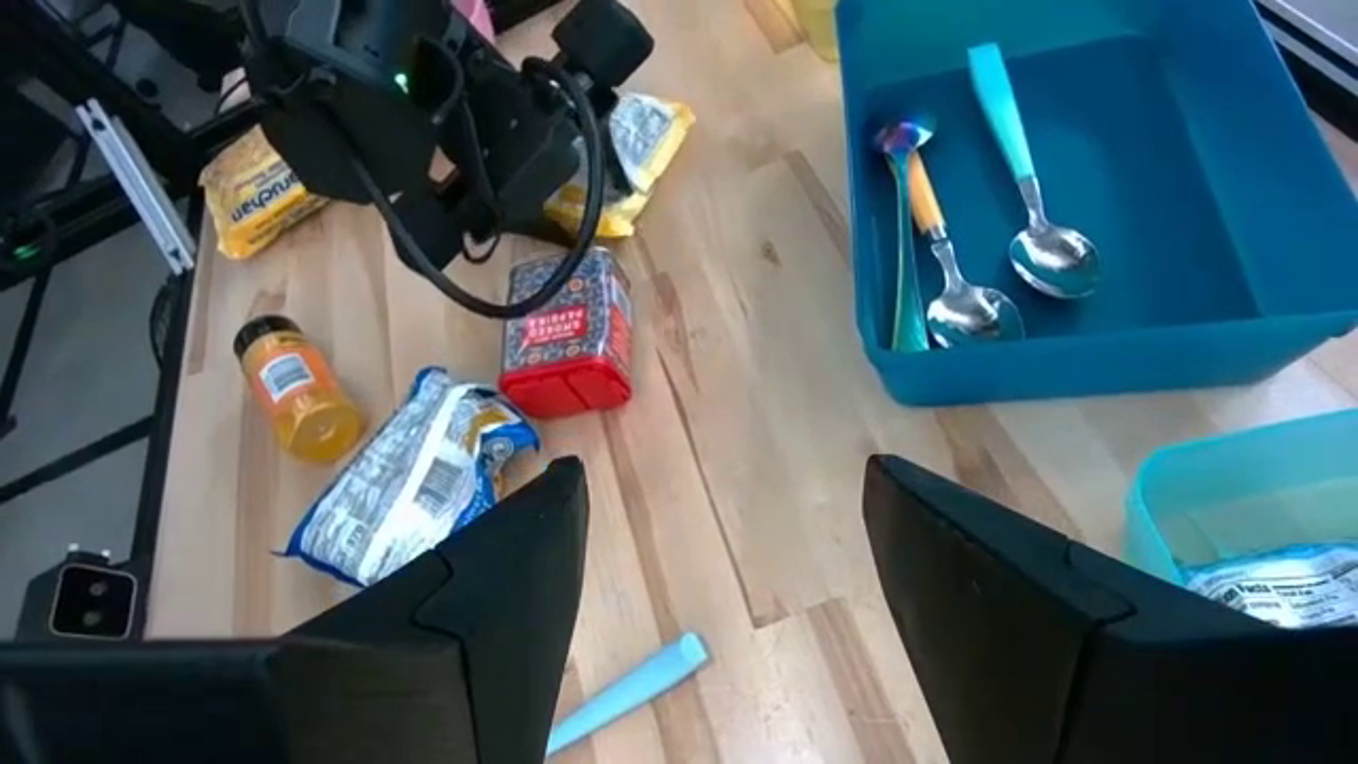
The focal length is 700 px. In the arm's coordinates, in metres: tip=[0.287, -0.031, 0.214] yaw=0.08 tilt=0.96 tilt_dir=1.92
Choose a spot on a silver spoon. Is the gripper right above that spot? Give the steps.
Silver spoon: pixel (1053, 255)
Spot straight below the gripper: (888, 686)
Error right in the picture ~ 0.109 m
Error up in the picture ~ 0.189 m
Picture right, in the arm's axes = (cos(yaw), sin(yaw)) = (cos(0.08), sin(0.08)) = (0.997, 0.080)
Picture up, in the arm's axes = (-sin(yaw), cos(yaw)) = (-0.080, 0.997)
Move = error right * picture right + error up * picture up = 0.109 * (0.997, 0.080) + 0.189 * (-0.080, 0.997) = (0.094, 0.197) m
Goal = tip + move = (0.287, -0.031) + (0.094, 0.197) = (0.381, 0.166) m
Length of the move = sqrt(0.094**2 + 0.197**2) = 0.218 m
Lined up (within 0.02 m)? 0.218 >= 0.02, so no
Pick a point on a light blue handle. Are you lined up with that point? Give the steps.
Light blue handle: pixel (991, 85)
Spot straight below the gripper: (888, 686)
Error right in the picture ~ 0.110 m
Error up in the picture ~ 0.316 m
Picture right, in the arm's axes = (cos(yaw), sin(yaw)) = (cos(0.08), sin(0.08)) = (0.997, 0.080)
Picture up, in the arm's axes = (-sin(yaw), cos(yaw)) = (-0.080, 0.997)
Move = error right * picture right + error up * picture up = 0.110 * (0.997, 0.080) + 0.316 * (-0.080, 0.997) = (0.084, 0.324) m
Goal = tip + move = (0.287, -0.031) + (0.084, 0.324) = (0.371, 0.293) m
Length of the move = sqrt(0.084**2 + 0.324**2) = 0.335 m
Lined up (within 0.02 m)? 0.335 >= 0.02, so no
